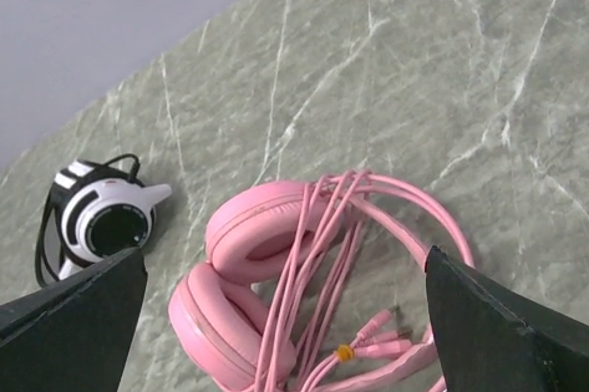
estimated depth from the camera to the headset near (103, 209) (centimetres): 50.1
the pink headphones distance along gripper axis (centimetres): 12.6
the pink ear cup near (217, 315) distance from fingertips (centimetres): 21.3
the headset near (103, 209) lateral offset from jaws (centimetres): left 19.7
